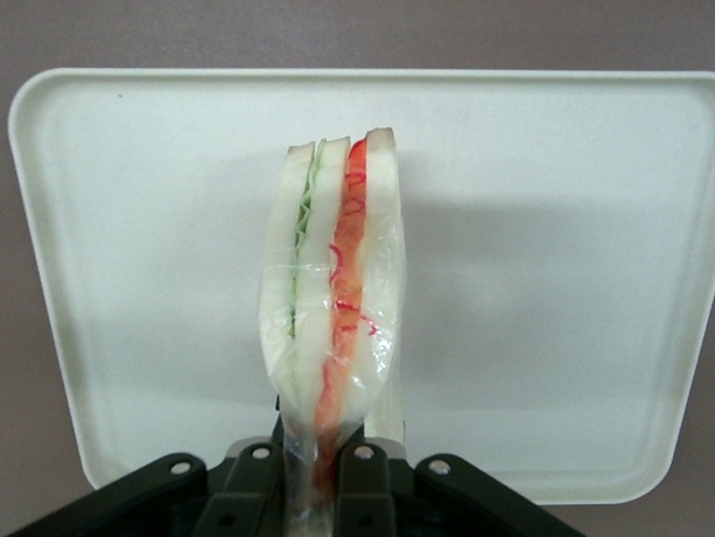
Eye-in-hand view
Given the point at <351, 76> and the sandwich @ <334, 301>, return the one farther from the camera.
the point at <351, 76>
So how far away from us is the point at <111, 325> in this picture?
26.9 centimetres
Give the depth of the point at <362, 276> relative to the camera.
14.7 centimetres
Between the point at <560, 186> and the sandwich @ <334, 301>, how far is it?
16.6 centimetres
